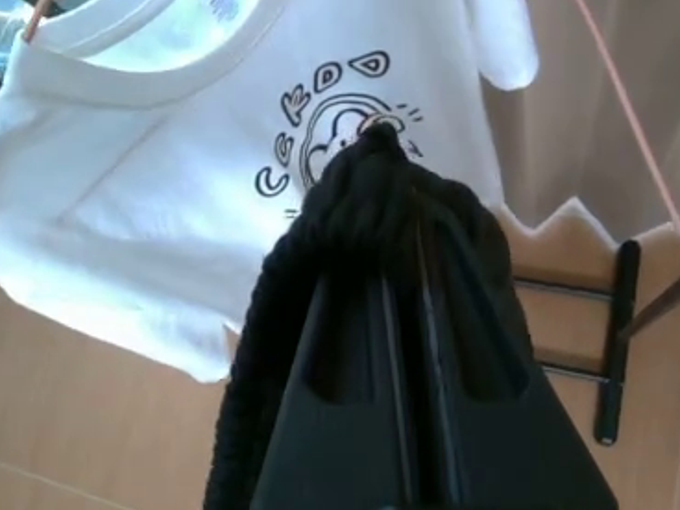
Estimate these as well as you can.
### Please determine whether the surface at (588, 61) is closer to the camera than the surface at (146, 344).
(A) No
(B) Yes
(A) No

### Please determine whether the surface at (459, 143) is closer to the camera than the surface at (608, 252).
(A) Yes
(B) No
(A) Yes

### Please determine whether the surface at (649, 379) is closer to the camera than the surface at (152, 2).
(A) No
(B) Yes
(A) No

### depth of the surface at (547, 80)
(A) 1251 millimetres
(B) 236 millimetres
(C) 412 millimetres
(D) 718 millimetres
(D) 718 millimetres

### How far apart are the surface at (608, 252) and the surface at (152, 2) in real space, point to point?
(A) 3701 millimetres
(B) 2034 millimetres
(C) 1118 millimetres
(C) 1118 millimetres

